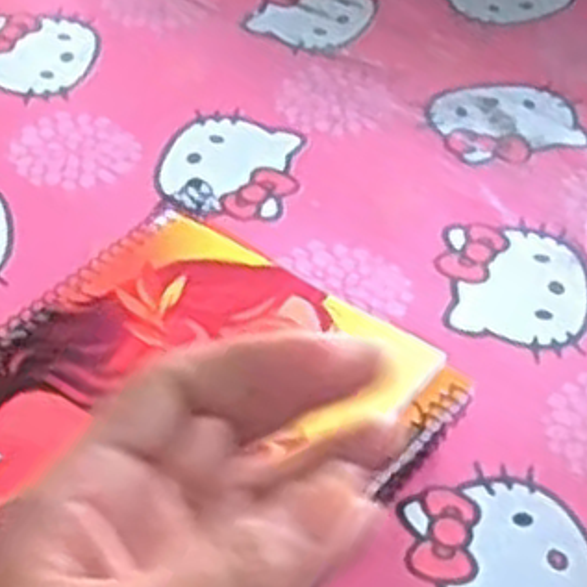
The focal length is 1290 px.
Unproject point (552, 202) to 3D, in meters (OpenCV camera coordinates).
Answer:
(0.132, -0.046, 0.651)

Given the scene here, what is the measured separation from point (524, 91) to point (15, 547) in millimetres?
518

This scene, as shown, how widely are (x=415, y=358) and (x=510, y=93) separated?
265 mm

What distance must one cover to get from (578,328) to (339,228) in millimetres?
129

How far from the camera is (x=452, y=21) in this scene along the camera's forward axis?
0.782 meters

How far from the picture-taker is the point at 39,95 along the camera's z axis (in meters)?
0.723

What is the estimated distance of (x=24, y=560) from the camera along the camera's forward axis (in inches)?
10.56

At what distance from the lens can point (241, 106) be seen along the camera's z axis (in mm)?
709

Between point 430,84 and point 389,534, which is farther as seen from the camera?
point 430,84

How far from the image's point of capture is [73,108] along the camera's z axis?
714 mm

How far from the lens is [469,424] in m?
0.544

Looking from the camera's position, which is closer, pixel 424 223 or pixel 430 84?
pixel 424 223

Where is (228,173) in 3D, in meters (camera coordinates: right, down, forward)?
(-0.033, -0.062, 0.669)

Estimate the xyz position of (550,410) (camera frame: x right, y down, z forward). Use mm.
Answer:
(110, 50, 550)

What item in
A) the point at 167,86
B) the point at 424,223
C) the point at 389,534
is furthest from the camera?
the point at 167,86

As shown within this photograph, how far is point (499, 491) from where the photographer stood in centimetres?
51.8

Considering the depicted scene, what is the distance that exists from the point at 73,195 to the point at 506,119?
23.6 centimetres

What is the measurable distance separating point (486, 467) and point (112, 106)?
310mm

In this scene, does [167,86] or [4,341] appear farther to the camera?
[167,86]

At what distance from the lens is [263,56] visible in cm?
75.0

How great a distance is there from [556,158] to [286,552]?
0.454 metres

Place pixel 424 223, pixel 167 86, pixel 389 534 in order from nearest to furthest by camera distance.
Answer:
pixel 389 534 → pixel 424 223 → pixel 167 86

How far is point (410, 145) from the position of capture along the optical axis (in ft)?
2.267
